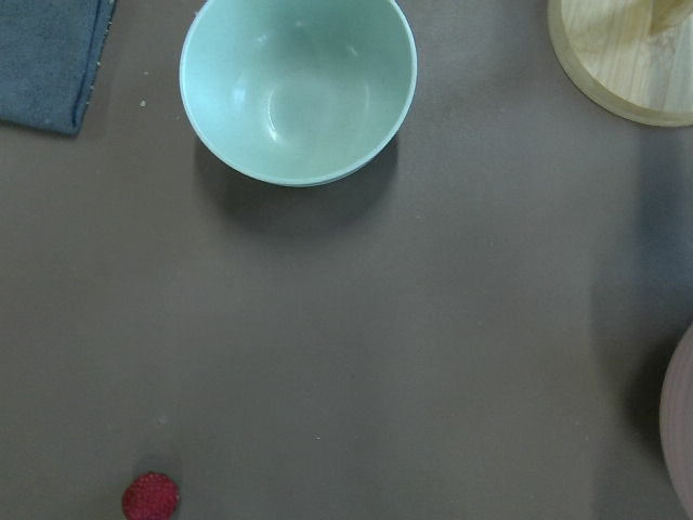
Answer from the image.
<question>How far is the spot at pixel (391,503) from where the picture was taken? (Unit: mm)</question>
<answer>309</answer>
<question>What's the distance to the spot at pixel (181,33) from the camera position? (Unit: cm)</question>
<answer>35.0</answer>
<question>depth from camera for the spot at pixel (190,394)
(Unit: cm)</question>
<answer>32.2</answer>
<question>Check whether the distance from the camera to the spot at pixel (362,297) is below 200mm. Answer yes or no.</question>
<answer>no</answer>
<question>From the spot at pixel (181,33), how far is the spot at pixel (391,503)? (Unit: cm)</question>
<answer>34.3</answer>
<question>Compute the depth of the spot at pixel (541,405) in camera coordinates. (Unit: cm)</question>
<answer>31.0</answer>
